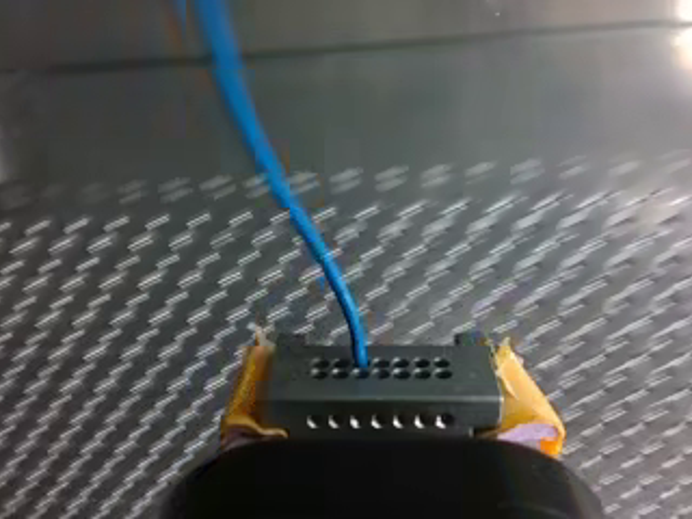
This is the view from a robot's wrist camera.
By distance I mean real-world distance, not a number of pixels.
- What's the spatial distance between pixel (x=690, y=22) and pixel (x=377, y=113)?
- about 12.7 centimeters
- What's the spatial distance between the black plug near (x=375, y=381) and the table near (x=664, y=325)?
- about 23.3 centimeters
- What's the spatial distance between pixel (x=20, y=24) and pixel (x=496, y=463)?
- about 28.6 centimeters
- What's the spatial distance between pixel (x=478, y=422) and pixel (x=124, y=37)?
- about 23.9 centimeters
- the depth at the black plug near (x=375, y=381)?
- about 11.5 centimeters
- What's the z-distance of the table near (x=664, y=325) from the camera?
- about 29.8 centimeters
